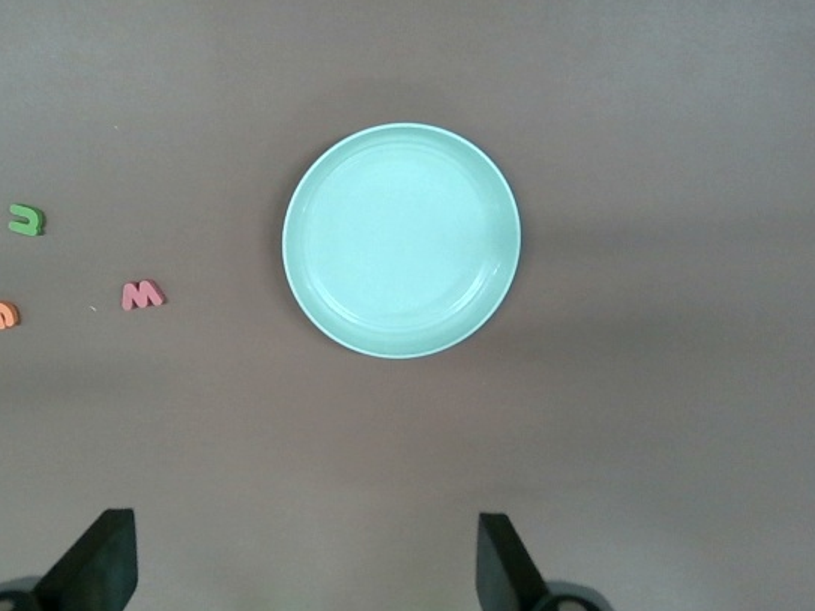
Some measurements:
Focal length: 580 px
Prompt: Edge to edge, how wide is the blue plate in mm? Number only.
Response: 196

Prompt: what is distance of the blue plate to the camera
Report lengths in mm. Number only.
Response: 498

